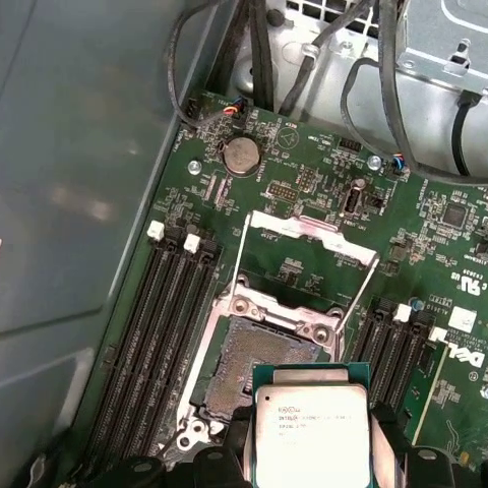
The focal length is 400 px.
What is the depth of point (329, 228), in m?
0.220
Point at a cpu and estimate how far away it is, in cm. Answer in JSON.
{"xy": [313, 432], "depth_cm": 14.1}
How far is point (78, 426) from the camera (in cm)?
22.5
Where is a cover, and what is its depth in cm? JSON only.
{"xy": [313, 228], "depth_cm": 22.2}
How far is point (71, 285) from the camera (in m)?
0.178
